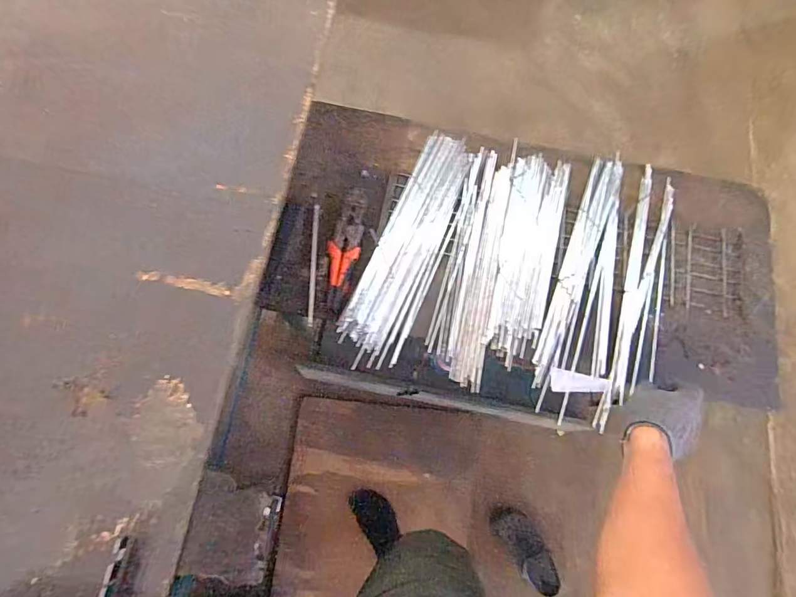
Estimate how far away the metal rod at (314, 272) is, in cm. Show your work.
Endpoints: (316, 203), (310, 328)
Actual size ≈ 19.6 cm
Size in the image = √((316 - 310)² + (328 - 203)²) = 125 px
Focal length ≈ 450 px
Depth = focal length × actual size / size in the image = 450 × 19.6 / 125 = 70.6 cm
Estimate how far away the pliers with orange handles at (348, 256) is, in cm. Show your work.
Endpoints: (356, 187), (331, 313)
Actual size ≈ 20.3 cm
Size in the image = √((356 - 331)² + (313 - 187)²) = 128 px
Depth = focal length × actual size / size in the image = 450 × 20.3 / 128 = 71.4 cm
